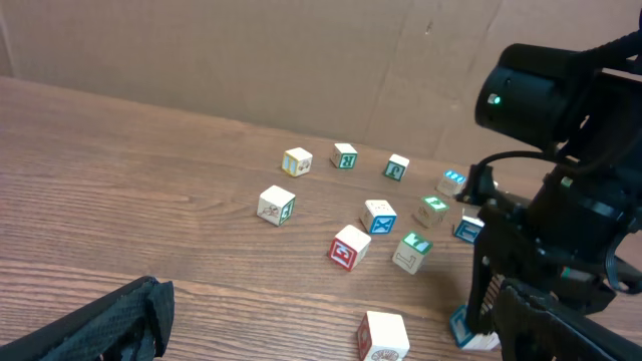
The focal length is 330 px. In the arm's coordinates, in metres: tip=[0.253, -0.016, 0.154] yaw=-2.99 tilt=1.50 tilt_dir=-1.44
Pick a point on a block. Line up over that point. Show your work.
Block: at (382, 336)
Going straight down, the gripper lands: below the image
Offset right in the image ~ 0.081 m
Offset up in the image ~ 0.089 m
Image right, in the arm's axes = (cos(yaw), sin(yaw)) = (cos(-2.99), sin(-2.99)) = (-0.989, -0.151)
Image up, in the arm's axes = (-sin(yaw), cos(yaw)) = (0.151, -0.989)
Move = offset right * image right + offset up * image up = 0.081 * (-0.989, -0.151) + 0.089 * (0.151, -0.989) = (-0.067, -0.100) m
Goal = tip + move = (0.253, -0.016) + (-0.067, -0.100) = (0.186, -0.116) m
Length of the move = sqrt((-0.067)**2 + (-0.100)**2) = 0.120 m
Lined up already (within 0.02 m)? 0.120 >= 0.02, so no
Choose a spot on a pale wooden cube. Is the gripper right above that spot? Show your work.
Pale wooden cube: at (297, 156)
Going straight down, the gripper lands: below the image
Offset right in the image ~ -0.004 m
Offset up in the image ~ 0.351 m
Image right, in the arm's axes = (cos(yaw), sin(yaw)) = (cos(-2.99), sin(-2.99)) = (-0.989, -0.151)
Image up, in the arm's axes = (-sin(yaw), cos(yaw)) = (0.151, -0.989)
Move = offset right * image right + offset up * image up = -0.004 * (-0.989, -0.151) + 0.351 * (0.151, -0.989) = (0.057, -0.347) m
Goal = tip + move = (0.253, -0.016) + (0.057, -0.347) = (0.310, -0.363) m
Length of the move = sqrt(0.057**2 + (-0.347)**2) = 0.352 m
Lined up (within 0.02 m)? 0.352 >= 0.02, so no
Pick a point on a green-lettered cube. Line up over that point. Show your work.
Green-lettered cube: at (344, 154)
Going straight down, the gripper lands: below the image
Offset right in the image ~ 0.069 m
Offset up in the image ~ 0.399 m
Image right, in the arm's axes = (cos(yaw), sin(yaw)) = (cos(-2.99), sin(-2.99)) = (-0.989, -0.151)
Image up, in the arm's axes = (-sin(yaw), cos(yaw)) = (0.151, -0.989)
Move = offset right * image right + offset up * image up = 0.069 * (-0.989, -0.151) + 0.399 * (0.151, -0.989) = (-0.008, -0.405) m
Goal = tip + move = (0.253, -0.016) + (-0.008, -0.405) = (0.245, -0.421) m
Length of the move = sqrt((-0.008)**2 + (-0.405)**2) = 0.405 m
Lined up already (within 0.02 m)? 0.405 >= 0.02, so no
